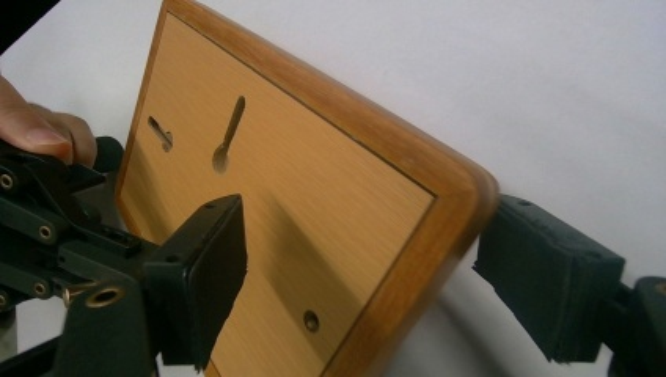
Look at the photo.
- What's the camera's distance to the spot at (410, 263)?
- 9.0 cm
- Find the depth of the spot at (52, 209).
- 13.1 cm
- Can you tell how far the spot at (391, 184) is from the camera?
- 9.3 cm
